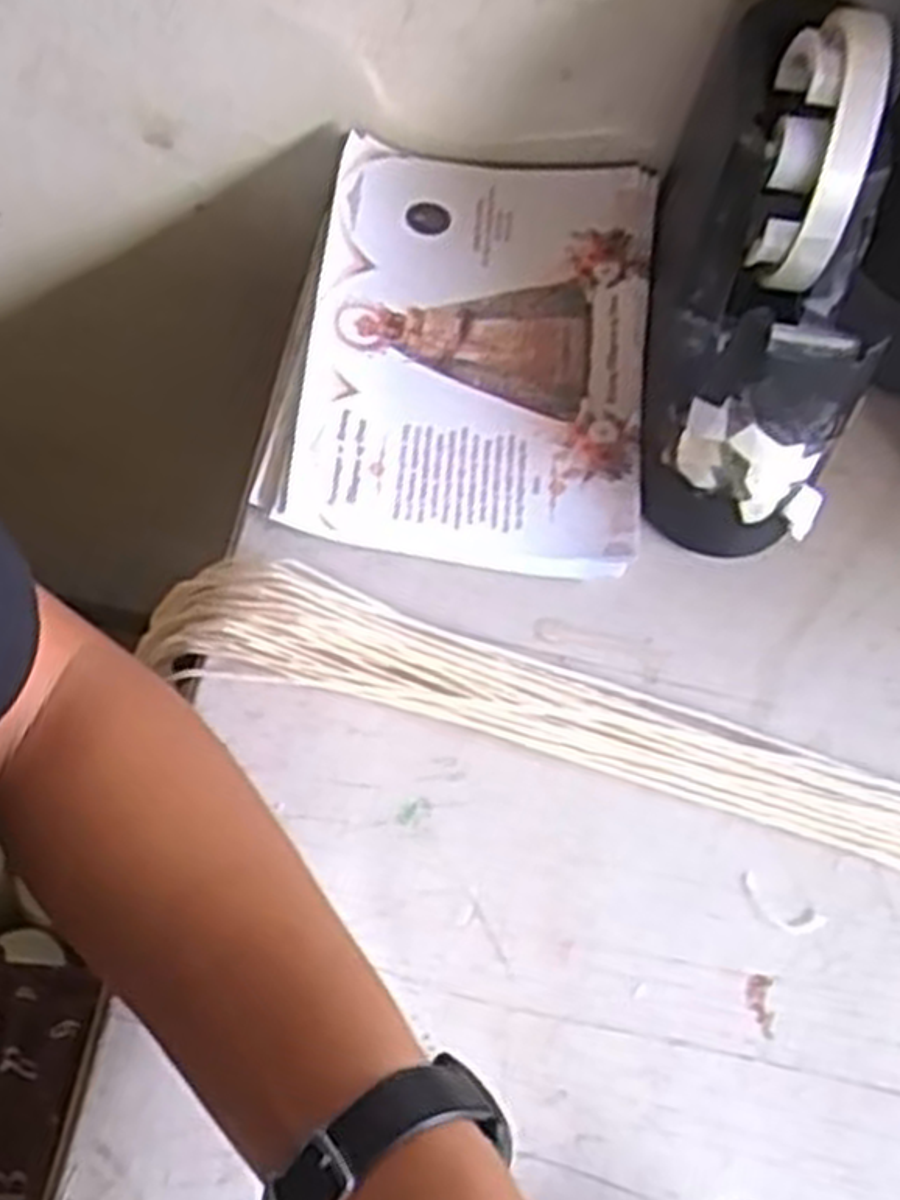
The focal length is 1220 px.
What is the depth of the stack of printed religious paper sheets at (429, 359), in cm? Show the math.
Opposite edges: (485, 163), (438, 563)
True size ≈ 16.9 cm
Apparent size = √((485 - 438)² + (563 - 163)²) = 403 px
Distance = focal length × true size / apparent size = 1220 × 16.9 / 403 = 51.2 cm
